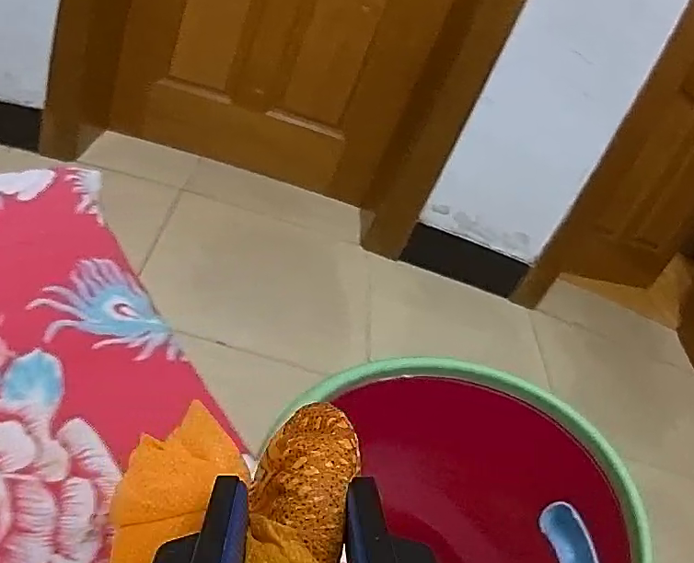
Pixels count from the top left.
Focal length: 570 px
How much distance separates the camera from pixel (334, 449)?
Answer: Looks like 5.0 inches.
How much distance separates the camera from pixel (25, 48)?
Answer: Looks like 45.3 inches.
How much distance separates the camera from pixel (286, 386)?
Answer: Looks like 40.5 inches.
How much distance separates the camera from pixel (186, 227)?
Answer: Looks like 50.4 inches.
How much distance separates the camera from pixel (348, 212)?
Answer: Looks like 62.7 inches.
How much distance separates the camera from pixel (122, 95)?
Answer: Looks like 56.3 inches.
